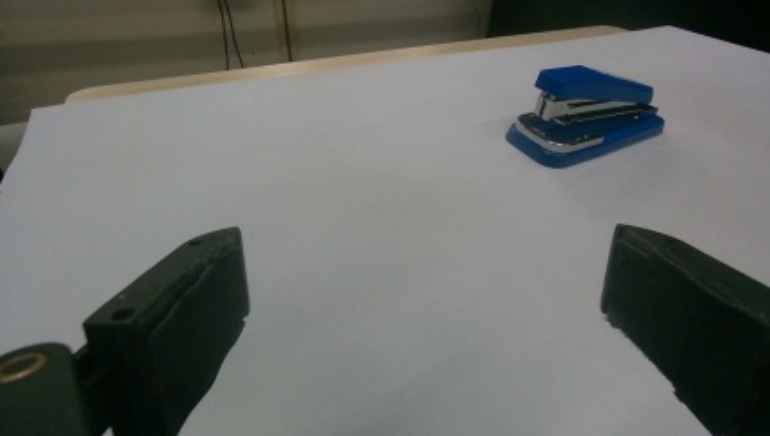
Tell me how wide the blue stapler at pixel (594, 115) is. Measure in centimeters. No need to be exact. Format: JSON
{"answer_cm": 7}
